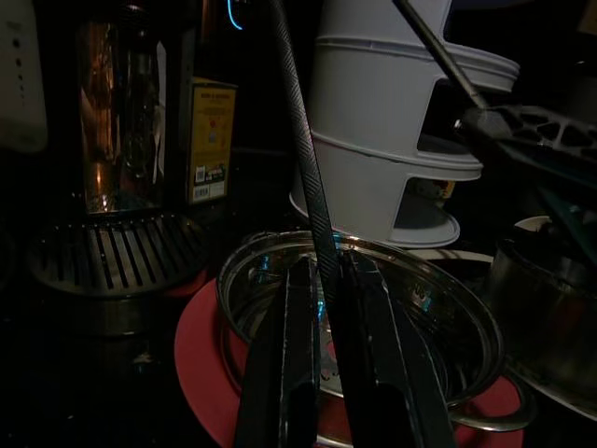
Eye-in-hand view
What's the depth to the bowl at (439,317)?

0.270 m

Pixel (366,207) or pixel (506,421): which one is farther away from the camera?

pixel (366,207)

Which is at a greater distance from the camera, pixel (233,276) or pixel (299,332)?

pixel (233,276)

From where this photo was taken, how far away is pixel (460,349)?

0.246 m

Where along the depth axis is pixel (354,179), counting from the camera?

0.410 m

